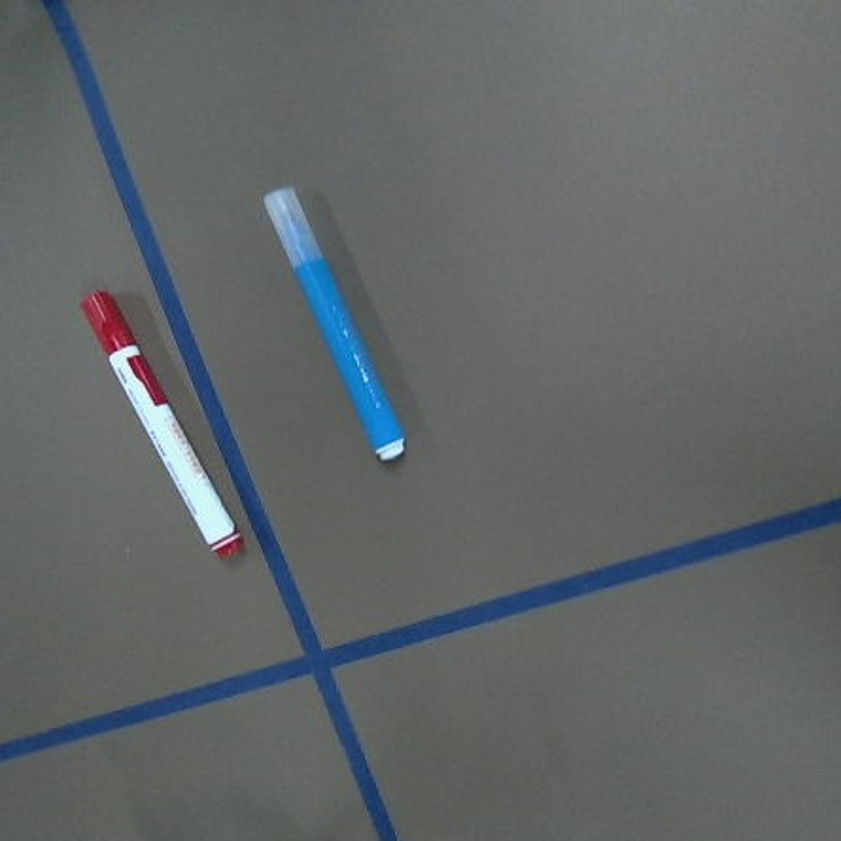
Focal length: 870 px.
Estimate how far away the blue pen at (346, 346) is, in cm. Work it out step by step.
Actual size ≈ 13.8 cm
Endpoints: (277, 189), (395, 457)
Size in pixels = √((395 − 277)² + (457 − 189)²) = 293 px
Distance from the camera = focal length × actual size / size in pixels = 870 × 13.8 / 293 = 41.0 cm
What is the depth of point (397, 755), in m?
0.426
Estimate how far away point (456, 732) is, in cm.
41.7
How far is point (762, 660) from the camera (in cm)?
37.8
